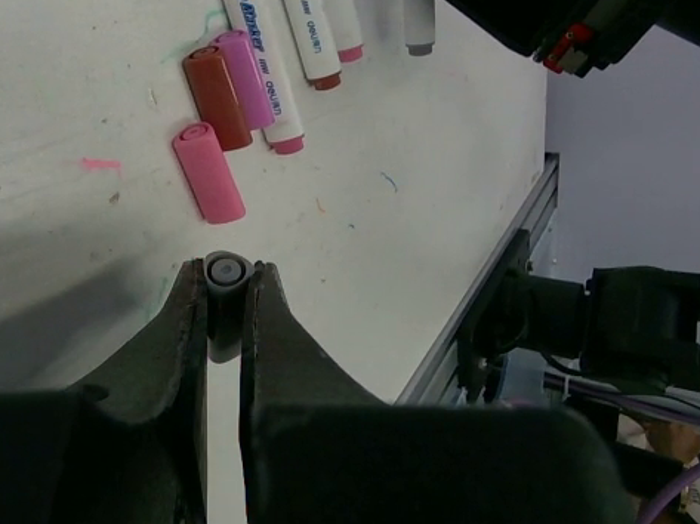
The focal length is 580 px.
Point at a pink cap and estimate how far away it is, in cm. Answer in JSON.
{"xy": [209, 173], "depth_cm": 16.8}
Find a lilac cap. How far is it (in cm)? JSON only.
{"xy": [244, 70], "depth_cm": 17.4}
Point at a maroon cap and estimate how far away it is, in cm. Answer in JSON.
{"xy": [218, 99], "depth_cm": 16.8}
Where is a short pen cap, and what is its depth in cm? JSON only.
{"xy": [225, 271], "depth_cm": 12.9}
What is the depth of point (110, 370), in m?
0.086
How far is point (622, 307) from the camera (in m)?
0.419
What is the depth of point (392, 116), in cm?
29.4
